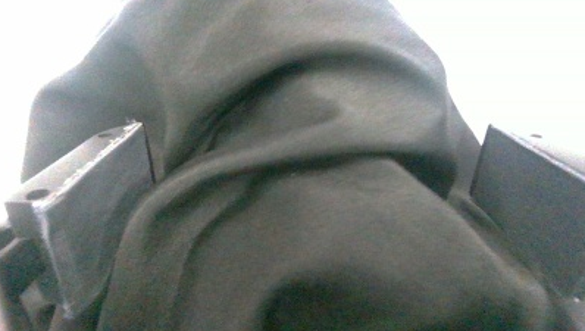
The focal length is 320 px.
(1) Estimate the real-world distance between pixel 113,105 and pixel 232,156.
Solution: 47 millimeters.
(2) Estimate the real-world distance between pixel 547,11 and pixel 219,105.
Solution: 224 millimeters.
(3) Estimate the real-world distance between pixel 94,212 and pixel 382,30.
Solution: 78 millimeters.
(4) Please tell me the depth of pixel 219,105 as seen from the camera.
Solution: 74 millimeters.
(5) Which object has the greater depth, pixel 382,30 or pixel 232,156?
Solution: Pixel 382,30.
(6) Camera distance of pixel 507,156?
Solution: 80 millimeters.
